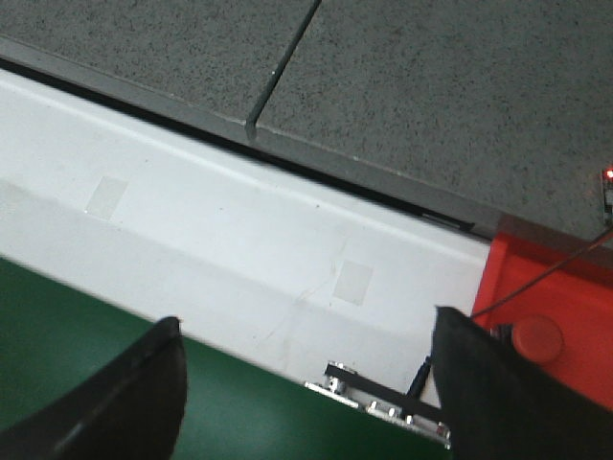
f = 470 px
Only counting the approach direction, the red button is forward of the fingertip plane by 21 cm.
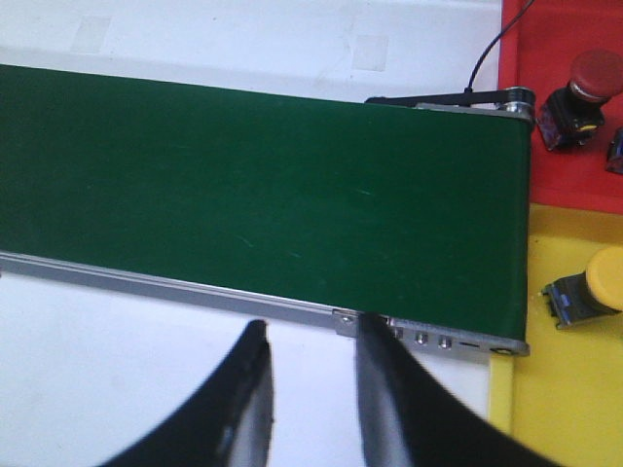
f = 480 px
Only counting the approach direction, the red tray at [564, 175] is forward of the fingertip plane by 27 cm.
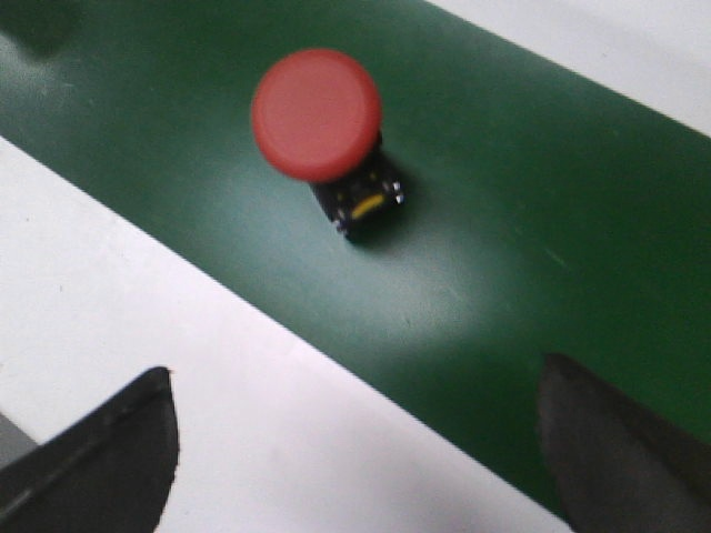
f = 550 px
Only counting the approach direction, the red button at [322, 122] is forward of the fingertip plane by 5 cm.
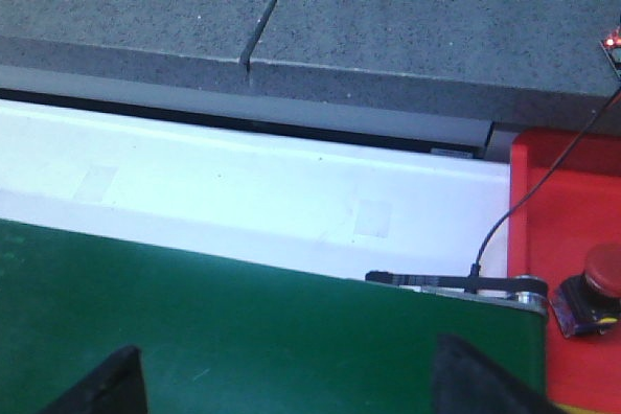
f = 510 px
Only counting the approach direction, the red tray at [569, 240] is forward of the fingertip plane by 31 cm.
